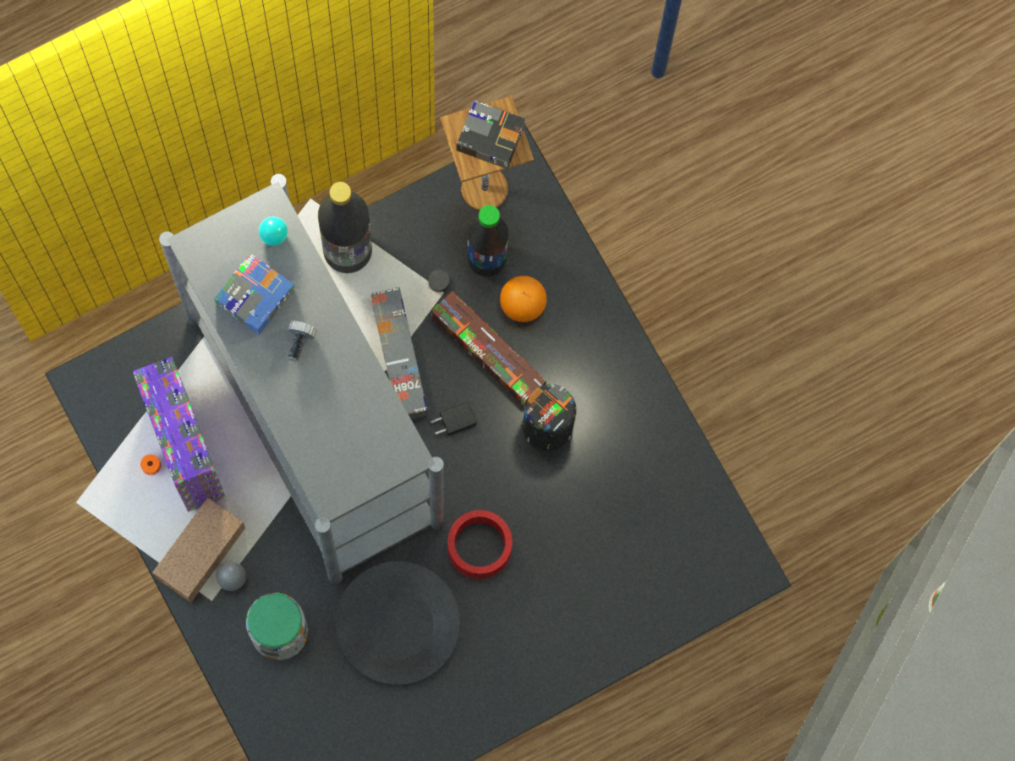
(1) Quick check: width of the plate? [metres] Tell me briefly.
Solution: Maybe 0.2 m.
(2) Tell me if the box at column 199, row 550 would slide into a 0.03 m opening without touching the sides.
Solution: no
